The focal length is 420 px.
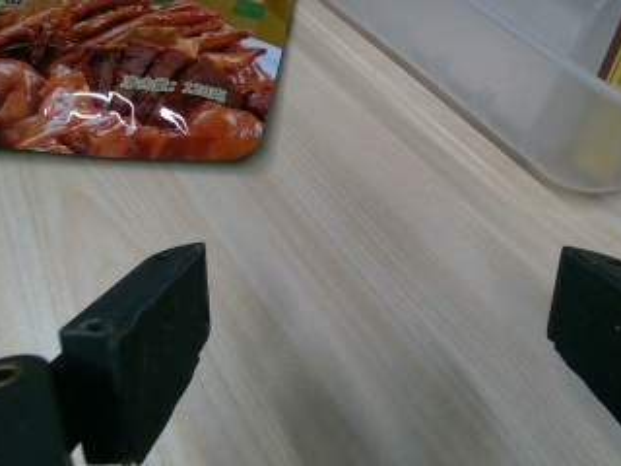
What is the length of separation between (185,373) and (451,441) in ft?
0.253

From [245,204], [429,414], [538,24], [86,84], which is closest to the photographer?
[429,414]

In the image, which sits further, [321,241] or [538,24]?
[538,24]

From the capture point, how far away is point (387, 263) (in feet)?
0.472

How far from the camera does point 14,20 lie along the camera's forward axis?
0.204m

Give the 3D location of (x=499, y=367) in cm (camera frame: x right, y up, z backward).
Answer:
(5.7, -4.1, -12.4)

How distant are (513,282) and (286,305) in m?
0.076

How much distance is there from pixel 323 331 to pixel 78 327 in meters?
0.081

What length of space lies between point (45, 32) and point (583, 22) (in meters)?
0.261

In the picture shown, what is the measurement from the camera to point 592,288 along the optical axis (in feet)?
0.229

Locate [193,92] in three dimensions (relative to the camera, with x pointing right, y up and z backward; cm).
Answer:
(-4.8, 5.9, -17.9)

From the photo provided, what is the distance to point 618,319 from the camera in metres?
0.067

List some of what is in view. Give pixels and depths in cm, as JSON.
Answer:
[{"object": "tub", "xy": [548, 107], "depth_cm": 13.8}]

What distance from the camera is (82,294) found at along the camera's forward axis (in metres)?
0.144

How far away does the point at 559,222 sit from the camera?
5.85 inches

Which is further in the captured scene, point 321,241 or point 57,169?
point 57,169

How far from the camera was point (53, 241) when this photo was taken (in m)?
0.155

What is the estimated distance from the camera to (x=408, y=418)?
0.388 feet
